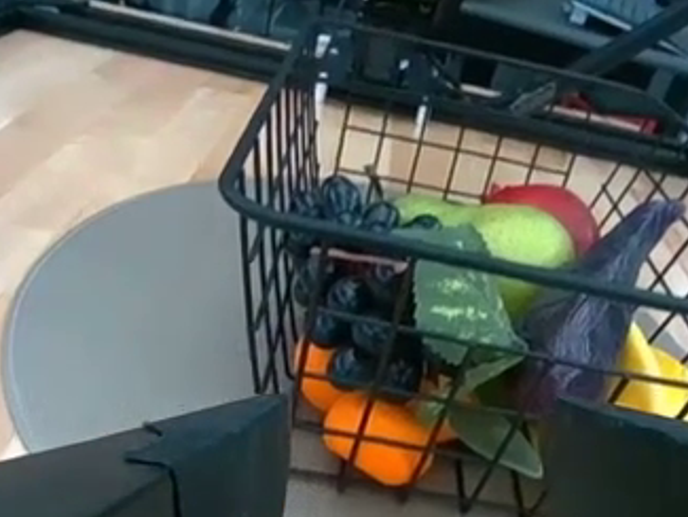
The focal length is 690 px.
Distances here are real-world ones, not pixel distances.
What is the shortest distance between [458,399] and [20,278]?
0.257 metres

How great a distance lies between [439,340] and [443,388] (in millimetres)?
44

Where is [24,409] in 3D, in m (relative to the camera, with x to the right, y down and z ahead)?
(-0.142, 0.068, 0.303)

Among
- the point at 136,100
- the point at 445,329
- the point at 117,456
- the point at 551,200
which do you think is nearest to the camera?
the point at 117,456

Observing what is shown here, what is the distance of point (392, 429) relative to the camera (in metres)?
0.277

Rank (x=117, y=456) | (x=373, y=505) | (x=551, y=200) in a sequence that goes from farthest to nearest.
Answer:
(x=551, y=200) > (x=373, y=505) > (x=117, y=456)

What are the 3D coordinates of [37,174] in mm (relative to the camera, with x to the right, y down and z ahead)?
(-214, -57, 487)

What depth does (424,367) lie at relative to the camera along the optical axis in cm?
27.2

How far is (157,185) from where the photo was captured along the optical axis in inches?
20.00

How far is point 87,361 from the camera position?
1.102 feet

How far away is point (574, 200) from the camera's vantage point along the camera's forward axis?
0.379 metres

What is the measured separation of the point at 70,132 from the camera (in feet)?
1.824

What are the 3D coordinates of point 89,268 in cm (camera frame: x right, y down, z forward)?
(-14.8, 0.6, 40.2)

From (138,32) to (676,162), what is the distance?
0.605m

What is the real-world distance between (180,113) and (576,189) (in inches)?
14.86

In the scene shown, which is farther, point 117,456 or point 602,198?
point 602,198

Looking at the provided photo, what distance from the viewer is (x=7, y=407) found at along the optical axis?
30.2 cm

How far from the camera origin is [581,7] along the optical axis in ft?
3.259

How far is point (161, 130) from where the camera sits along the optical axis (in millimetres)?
595

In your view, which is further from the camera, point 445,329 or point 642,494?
point 445,329

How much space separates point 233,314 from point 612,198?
1.374 ft

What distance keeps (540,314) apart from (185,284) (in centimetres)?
22.1

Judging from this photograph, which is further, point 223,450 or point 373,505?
point 373,505
